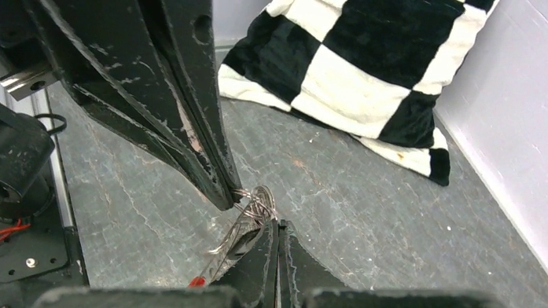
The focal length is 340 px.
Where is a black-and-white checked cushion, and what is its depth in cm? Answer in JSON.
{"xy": [347, 62], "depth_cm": 52.0}
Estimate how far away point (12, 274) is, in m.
0.375
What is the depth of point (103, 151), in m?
0.481
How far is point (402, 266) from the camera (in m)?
0.530
